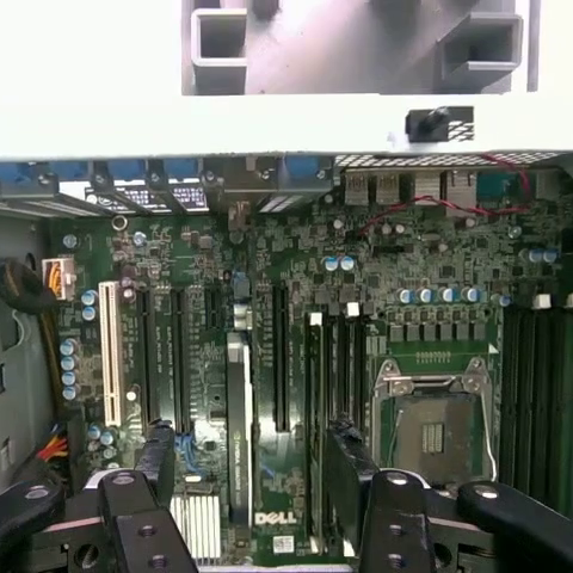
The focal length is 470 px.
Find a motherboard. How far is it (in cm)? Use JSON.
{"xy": [244, 325], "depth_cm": 22.7}
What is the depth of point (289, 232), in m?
0.284
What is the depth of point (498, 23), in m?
0.254
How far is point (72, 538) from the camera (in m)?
0.087
